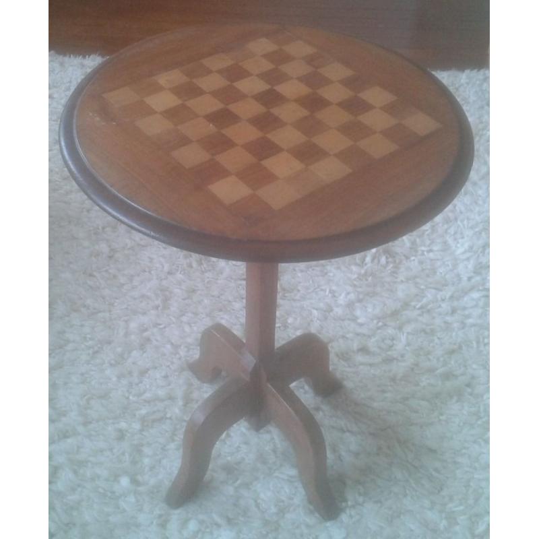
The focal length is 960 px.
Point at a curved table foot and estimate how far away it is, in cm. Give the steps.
Position in the image: (302, 445)
Opposite edges: (277, 382), (333, 518)
Span in the image = √((333 − 277)² + (518 − 382)²) = 147 px
True span ≈ 16.0 cm
Distance = focal length × true span / span in the image = 960 × 16.0 / 147 = 104.5 cm
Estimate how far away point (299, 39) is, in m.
1.077
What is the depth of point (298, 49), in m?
1.059
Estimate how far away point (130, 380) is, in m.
1.181
